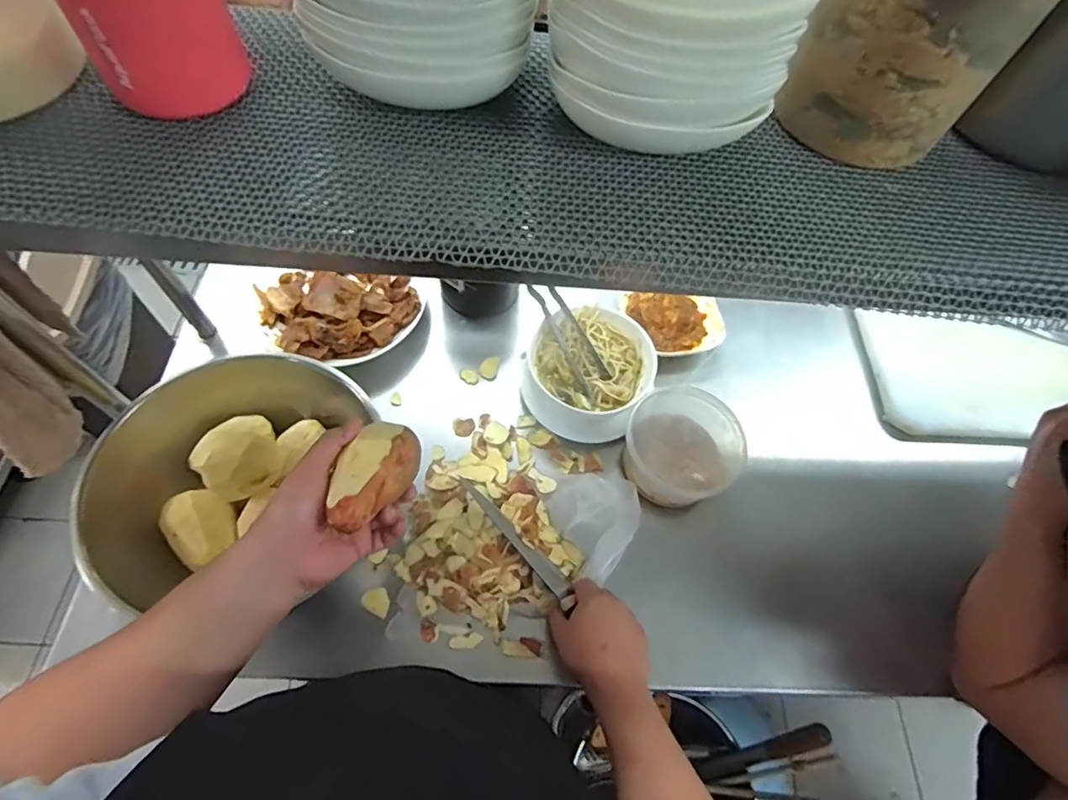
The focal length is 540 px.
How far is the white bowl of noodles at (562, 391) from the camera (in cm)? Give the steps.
Edges: (589, 305), (589, 444)
True size ≈ 19.3 cm
Size in pixels = 444 - 305 = 139 px
Distance = focal length * true size / size in pixels = 540 * 19.3 / 139 = 75.0 cm
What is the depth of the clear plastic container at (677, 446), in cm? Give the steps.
Edges: (623, 447), (746, 447)
True size ≈ 16.3 cm
Size in pixels = 746 - 623 = 123 px
Distance = focal length * true size / size in pixels = 540 * 16.3 / 123 = 71.6 cm
